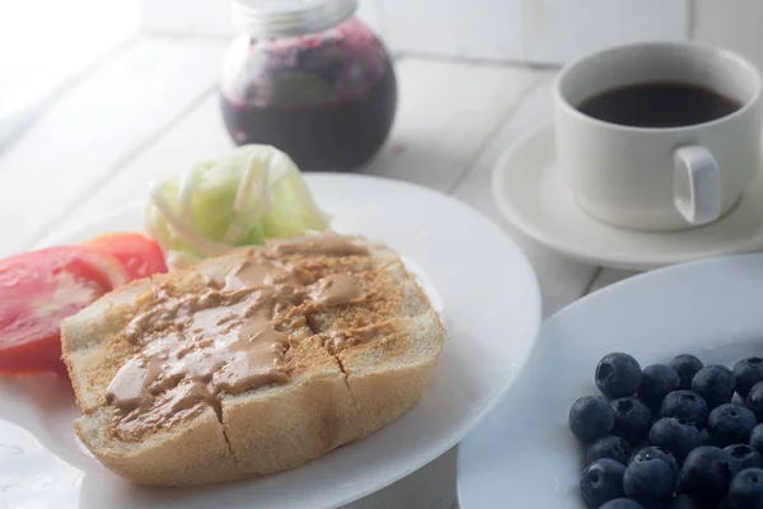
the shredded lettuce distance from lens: 56.3 cm
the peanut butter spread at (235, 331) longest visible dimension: 9.4 cm
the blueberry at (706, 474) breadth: 1.5 cm
